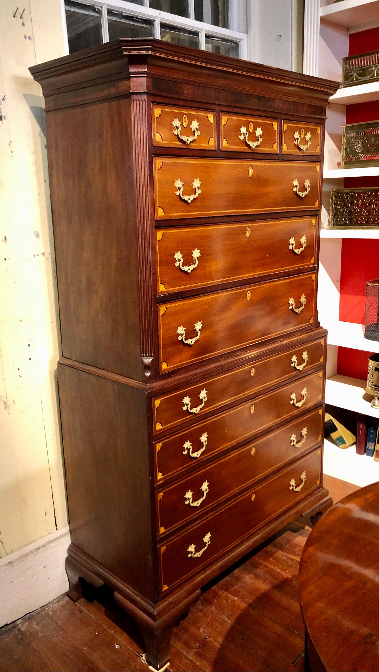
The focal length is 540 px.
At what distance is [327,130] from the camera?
2754mm

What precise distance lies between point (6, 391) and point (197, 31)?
1792 millimetres

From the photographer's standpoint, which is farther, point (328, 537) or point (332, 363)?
point (332, 363)

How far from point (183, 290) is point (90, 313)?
0.34m

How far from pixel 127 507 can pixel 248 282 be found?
88cm

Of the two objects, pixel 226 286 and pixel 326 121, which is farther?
pixel 326 121

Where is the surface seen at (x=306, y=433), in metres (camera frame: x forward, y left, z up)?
(2.35, -0.51, -0.43)

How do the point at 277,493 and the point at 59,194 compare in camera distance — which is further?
the point at 277,493

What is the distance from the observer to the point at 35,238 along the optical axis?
193 cm

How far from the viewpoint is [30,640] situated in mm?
1951

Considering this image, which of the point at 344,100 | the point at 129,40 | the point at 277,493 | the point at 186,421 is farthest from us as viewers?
the point at 344,100

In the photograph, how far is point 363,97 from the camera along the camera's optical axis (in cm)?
265

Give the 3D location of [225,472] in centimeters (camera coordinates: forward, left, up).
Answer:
(196, -13, -50)

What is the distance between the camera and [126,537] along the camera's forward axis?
1.84 meters

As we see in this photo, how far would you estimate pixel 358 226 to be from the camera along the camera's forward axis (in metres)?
2.66

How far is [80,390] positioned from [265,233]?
2.86ft

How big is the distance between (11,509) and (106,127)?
1389 mm

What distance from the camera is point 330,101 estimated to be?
8.86 feet

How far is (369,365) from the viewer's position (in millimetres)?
2740

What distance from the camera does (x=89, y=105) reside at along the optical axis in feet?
5.37

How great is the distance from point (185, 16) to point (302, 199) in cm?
102

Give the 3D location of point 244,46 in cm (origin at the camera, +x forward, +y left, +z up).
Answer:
(268, -27, 143)

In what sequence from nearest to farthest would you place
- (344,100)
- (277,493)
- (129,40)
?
1. (129,40)
2. (277,493)
3. (344,100)
